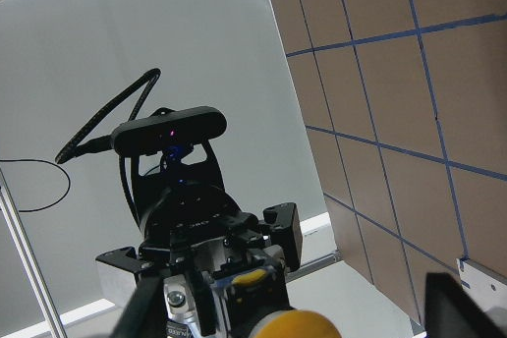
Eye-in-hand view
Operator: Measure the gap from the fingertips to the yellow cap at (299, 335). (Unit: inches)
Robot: 0.6
